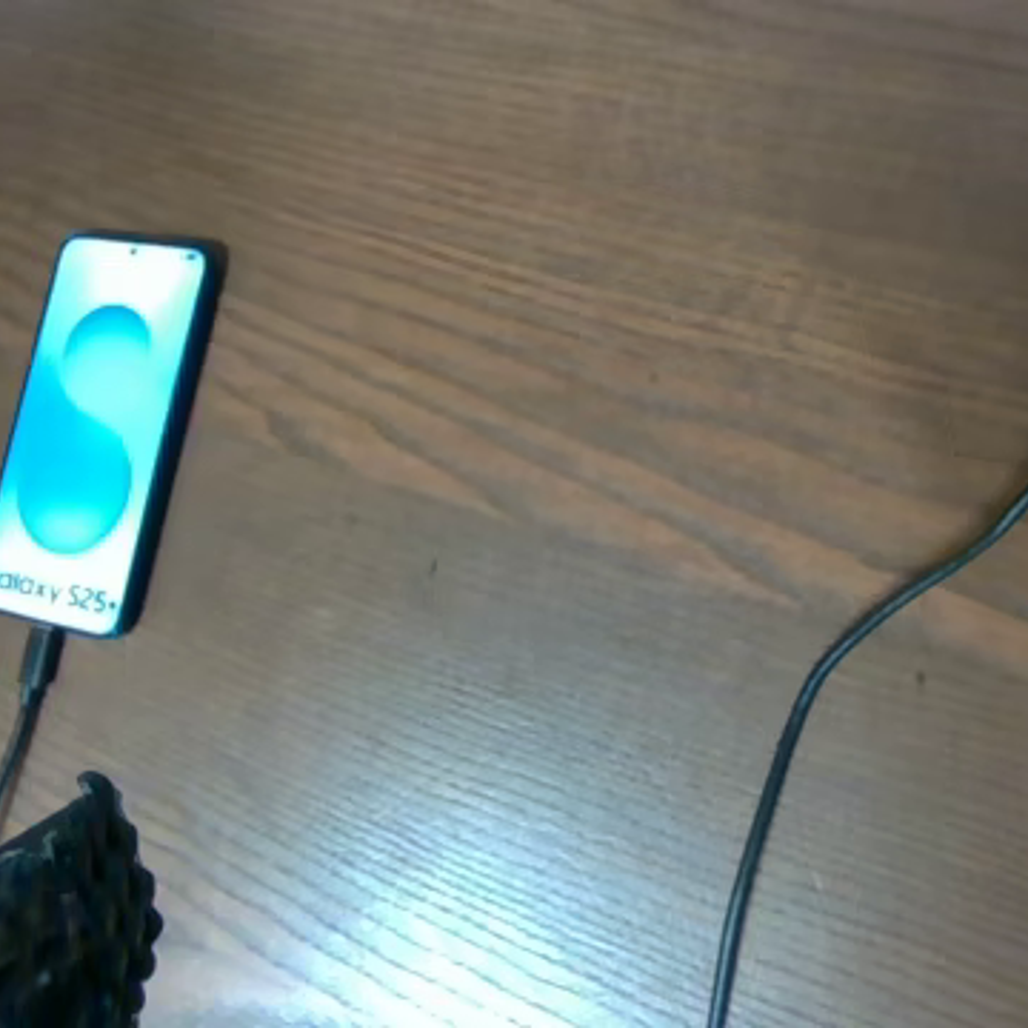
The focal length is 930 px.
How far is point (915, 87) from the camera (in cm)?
31.8
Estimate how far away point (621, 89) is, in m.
0.343
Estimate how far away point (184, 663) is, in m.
0.349
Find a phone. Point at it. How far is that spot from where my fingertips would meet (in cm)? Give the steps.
Where the fingertips would meet: pixel (568, 850), depth ~ 9.5 cm
Phone: pixel (138, 284), depth ~ 36.7 cm
Forward = object depth - fingertip depth = 36.7 - 9.5 = 27.2 cm
Right of the fingertips ~ -17.2 cm
Down from the fingertips ~ -12.5 cm
Total distance = sqrt(forward**2 + right**2 + down**2) = sqrt(27.2**2 + (-17.2)**2 + (-12.5)**2) = 34.5 cm
